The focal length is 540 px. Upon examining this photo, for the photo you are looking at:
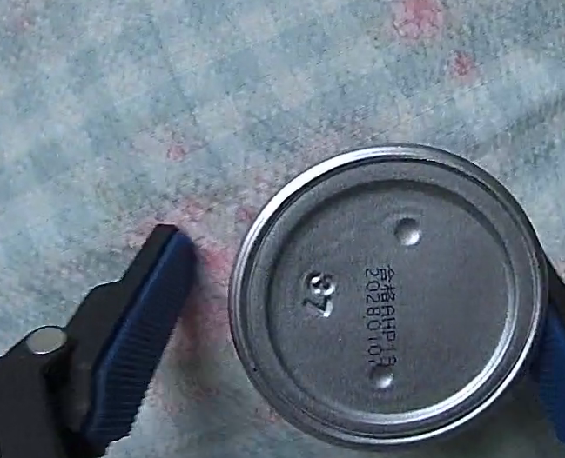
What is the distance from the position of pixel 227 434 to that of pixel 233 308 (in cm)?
5.2

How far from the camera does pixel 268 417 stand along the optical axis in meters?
0.12

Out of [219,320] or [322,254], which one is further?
[219,320]

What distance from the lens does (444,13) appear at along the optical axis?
0.387 ft

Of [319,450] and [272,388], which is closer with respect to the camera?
[272,388]

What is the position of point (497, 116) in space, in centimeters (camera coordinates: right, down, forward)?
(5.0, -2.5, 11.7)

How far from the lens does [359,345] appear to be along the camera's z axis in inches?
3.36

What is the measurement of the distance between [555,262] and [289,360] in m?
0.07

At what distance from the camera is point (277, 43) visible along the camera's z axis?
12.1 cm

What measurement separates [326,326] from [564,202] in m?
0.07

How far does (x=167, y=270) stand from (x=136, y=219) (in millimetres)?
22

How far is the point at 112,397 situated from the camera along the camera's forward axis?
80mm

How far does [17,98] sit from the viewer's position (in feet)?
0.42

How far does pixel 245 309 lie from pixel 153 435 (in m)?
0.06

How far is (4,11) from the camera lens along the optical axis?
0.421 feet

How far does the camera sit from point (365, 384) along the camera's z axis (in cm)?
8.5

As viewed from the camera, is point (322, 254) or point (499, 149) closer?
point (322, 254)

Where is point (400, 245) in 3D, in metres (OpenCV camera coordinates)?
(0.019, 0.003, 0.085)

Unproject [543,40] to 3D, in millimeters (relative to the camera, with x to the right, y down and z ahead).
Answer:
(65, -45, 116)

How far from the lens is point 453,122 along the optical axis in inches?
4.64
